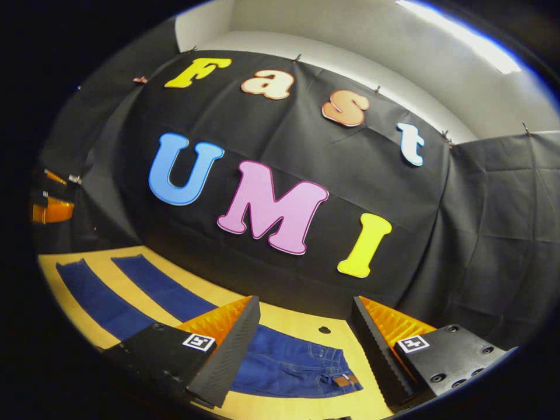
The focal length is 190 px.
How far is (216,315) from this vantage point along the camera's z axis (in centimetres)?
9.9

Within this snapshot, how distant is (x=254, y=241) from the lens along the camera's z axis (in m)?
0.627

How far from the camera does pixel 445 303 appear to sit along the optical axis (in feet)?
1.772

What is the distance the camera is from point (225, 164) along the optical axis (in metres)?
0.622

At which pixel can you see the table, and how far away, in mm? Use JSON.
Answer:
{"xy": [304, 318], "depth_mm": 668}

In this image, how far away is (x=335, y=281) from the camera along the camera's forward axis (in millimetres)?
666

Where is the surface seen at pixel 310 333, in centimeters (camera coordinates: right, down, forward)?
(9.4, 52.1, 54.6)

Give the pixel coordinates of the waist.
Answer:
(333, 363)

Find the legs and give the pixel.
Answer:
(105, 297)

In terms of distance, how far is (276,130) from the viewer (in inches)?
24.72

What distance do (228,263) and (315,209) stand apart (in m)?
0.382

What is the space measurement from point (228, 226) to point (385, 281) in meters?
0.709

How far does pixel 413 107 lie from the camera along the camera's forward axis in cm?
97.4

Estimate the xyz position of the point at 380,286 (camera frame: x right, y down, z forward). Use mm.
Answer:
(440, 390, 681)

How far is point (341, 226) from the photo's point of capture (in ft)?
2.090

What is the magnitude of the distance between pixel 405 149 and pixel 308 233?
0.631m

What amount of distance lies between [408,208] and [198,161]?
876 millimetres
